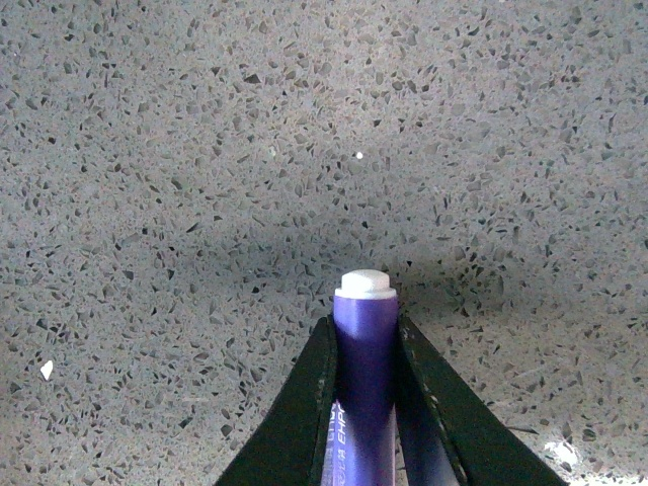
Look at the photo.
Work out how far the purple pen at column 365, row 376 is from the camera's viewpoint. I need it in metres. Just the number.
0.088
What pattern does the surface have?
Speckled, with dark chips
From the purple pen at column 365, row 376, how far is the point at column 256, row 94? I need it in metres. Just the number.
0.077
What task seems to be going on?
A gripper is holding or grasping a purple pen-like object above a speckled surface.
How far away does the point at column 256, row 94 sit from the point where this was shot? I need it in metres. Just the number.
0.108
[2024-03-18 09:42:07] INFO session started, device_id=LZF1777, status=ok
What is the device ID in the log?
LZF1777
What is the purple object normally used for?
Probably writing or marking
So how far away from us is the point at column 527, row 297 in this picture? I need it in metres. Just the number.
0.105
